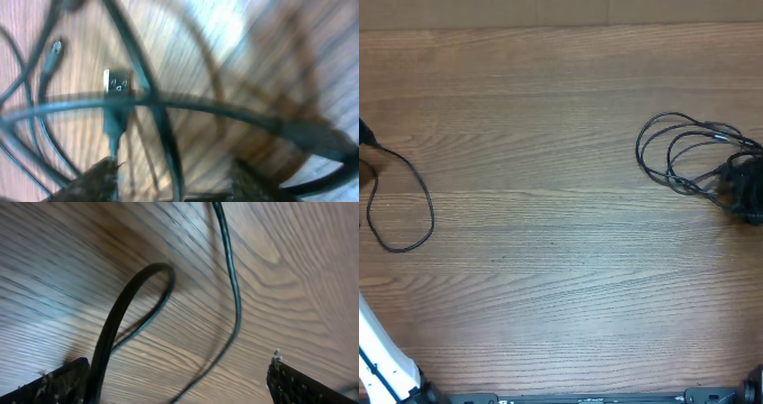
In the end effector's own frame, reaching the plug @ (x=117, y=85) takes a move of 4cm left, 3cm up and 3cm forward.
